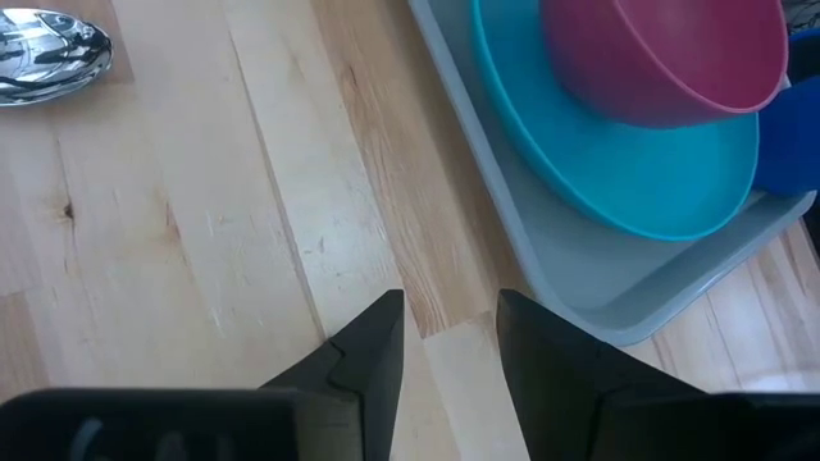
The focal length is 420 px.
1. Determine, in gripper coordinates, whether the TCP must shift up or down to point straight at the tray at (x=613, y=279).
down
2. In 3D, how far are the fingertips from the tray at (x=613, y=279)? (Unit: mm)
200 mm
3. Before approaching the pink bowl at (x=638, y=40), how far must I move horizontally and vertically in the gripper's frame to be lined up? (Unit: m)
0.093 m to the right / 0.072 m up
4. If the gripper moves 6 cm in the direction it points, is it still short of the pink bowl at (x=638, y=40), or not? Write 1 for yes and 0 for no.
1
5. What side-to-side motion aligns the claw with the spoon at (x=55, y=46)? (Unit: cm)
13.9 cm to the left
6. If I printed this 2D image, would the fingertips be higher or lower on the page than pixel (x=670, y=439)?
higher
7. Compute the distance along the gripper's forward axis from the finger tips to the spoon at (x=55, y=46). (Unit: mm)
67 mm
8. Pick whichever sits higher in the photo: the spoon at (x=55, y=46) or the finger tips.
the spoon at (x=55, y=46)
